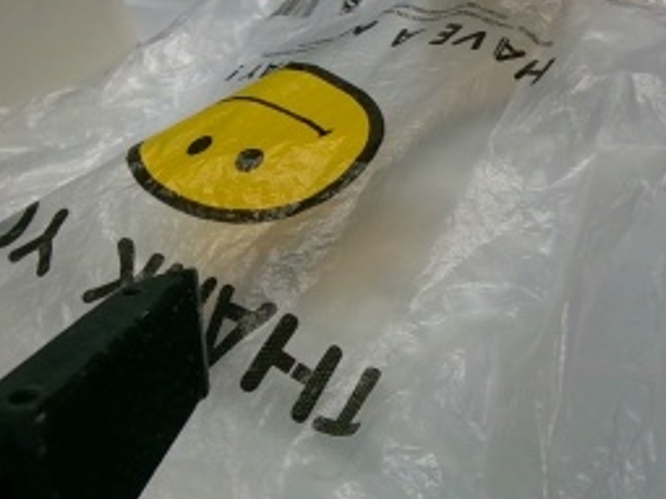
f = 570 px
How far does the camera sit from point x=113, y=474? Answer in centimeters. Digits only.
7.4
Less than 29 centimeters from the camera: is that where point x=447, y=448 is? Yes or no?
Yes.
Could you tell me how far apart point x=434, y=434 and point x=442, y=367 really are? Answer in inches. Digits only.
1.0
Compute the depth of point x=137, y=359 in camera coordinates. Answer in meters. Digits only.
0.078
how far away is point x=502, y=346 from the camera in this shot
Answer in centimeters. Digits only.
19.4
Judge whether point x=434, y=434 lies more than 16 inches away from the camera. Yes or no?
No.
